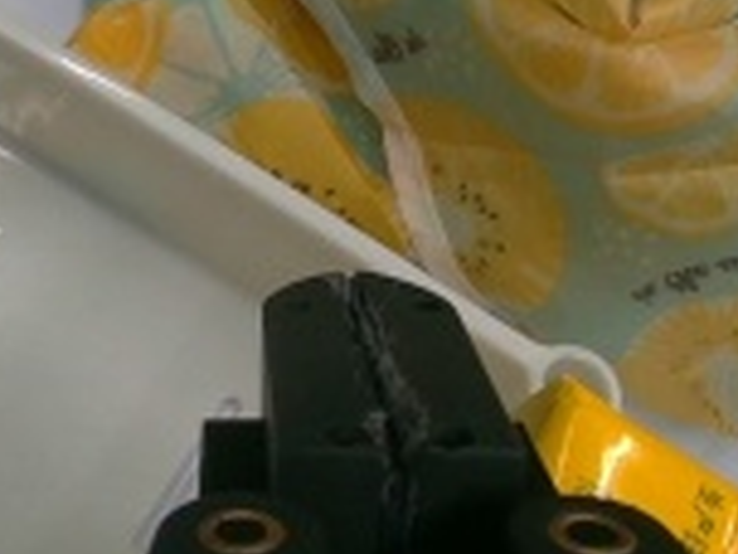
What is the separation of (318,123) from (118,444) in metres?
0.071

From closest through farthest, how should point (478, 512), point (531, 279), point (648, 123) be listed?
point (478, 512) → point (648, 123) → point (531, 279)

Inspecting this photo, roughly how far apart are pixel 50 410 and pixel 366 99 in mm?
84

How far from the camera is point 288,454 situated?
0.084 metres

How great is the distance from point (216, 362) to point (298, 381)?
112mm

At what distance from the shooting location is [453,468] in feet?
0.279

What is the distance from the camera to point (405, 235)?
203 mm

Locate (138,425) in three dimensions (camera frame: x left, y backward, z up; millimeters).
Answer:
(44, -197, -28)

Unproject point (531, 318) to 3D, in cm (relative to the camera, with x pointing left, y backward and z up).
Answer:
(-3.0, -20.3, -0.8)

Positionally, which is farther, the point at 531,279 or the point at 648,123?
the point at 531,279

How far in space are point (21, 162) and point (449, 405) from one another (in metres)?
0.145

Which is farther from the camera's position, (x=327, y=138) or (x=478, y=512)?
(x=327, y=138)

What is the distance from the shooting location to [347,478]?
3.32 inches

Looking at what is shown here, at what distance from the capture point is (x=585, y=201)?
18.6 cm

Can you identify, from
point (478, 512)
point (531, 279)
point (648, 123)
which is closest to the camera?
point (478, 512)

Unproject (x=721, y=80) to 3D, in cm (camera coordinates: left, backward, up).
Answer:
(-5.4, -17.1, 3.1)

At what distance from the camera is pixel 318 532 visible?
0.074 metres

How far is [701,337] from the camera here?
199 millimetres

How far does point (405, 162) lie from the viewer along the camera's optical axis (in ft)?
0.660

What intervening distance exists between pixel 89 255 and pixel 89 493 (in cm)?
4.8

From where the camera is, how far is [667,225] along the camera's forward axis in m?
0.183

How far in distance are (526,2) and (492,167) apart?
0.102ft
